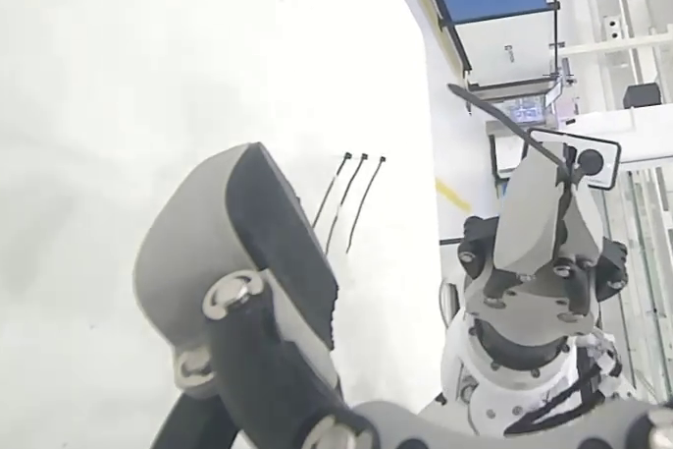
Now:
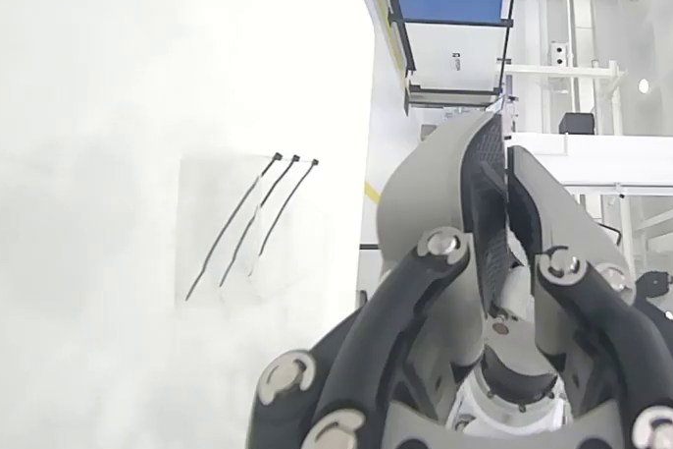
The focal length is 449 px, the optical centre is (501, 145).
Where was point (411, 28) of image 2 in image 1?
[461, 29]
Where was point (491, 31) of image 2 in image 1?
[540, 17]
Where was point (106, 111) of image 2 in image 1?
[200, 131]
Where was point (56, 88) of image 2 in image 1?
[157, 116]
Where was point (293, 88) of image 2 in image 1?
[356, 96]
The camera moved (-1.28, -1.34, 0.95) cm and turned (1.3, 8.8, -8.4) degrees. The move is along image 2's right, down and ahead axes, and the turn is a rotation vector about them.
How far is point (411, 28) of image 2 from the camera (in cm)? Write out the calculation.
Same point in image 1: (461, 29)
Lens distortion: small
Without the rotation = (461, 29) rotated by (-1.3, -8.8, 8.4) degrees = (408, 27)
Parallax in x = 408 − 411 = -3 px, too small to triangulate
Depth by eye ≈ 392.2 cm
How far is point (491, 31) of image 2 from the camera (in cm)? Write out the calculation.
Same point in image 1: (540, 17)
Lens distortion: small
Without the rotation = (540, 17) rotated by (-1.3, -8.8, 8.4) degrees = (488, 30)
Parallax in x = 488 − 491 = -3 px, too small to triangulate
Depth by eye ≈ 401.0 cm
